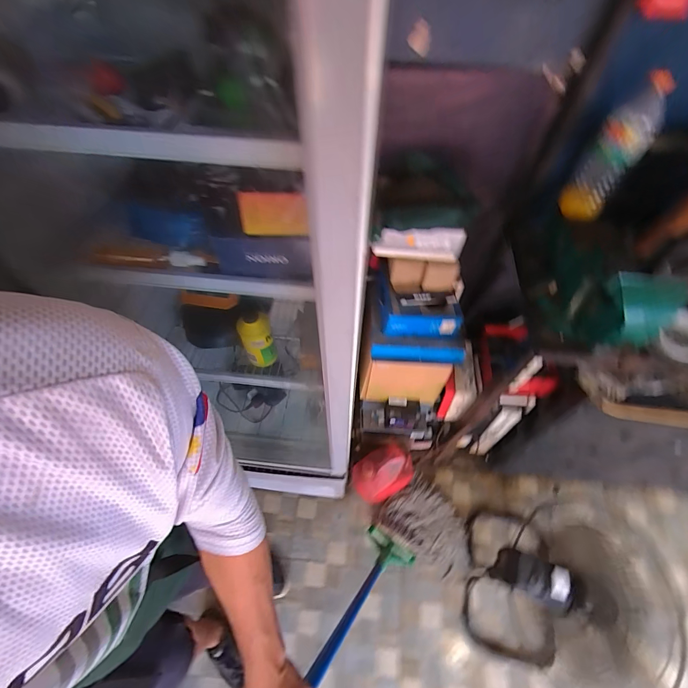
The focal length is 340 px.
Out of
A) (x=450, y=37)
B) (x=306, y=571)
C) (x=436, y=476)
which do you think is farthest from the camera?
(x=436, y=476)

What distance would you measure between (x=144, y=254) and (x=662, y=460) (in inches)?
66.47

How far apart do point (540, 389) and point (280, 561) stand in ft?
3.438

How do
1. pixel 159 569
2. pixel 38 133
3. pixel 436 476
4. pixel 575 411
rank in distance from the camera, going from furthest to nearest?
pixel 436 476
pixel 575 411
pixel 159 569
pixel 38 133

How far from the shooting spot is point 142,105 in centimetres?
41.1

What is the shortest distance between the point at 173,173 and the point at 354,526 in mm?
1233

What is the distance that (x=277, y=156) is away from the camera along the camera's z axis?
1.160ft

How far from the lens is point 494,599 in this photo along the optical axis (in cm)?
115.2

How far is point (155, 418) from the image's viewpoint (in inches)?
8.39

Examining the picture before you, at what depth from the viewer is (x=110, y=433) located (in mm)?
197

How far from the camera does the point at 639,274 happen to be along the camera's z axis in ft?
1.773

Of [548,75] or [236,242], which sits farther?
[548,75]

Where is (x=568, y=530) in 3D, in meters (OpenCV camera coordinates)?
(0.664, 0.552, 1.014)

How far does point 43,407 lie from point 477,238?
106.3cm

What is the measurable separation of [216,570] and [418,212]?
72.3 centimetres

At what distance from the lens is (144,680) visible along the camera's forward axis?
1.807 ft

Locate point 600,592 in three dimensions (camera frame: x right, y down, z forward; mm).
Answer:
(688, 667, 919)

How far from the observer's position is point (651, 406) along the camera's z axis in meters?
0.734

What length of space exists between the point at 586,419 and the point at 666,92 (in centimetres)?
75.6

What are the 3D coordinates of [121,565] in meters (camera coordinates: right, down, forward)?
(-0.170, 0.169, 0.261)

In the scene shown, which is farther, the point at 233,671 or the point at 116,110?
the point at 233,671

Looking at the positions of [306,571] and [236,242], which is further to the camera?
[306,571]

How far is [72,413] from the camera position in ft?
0.594
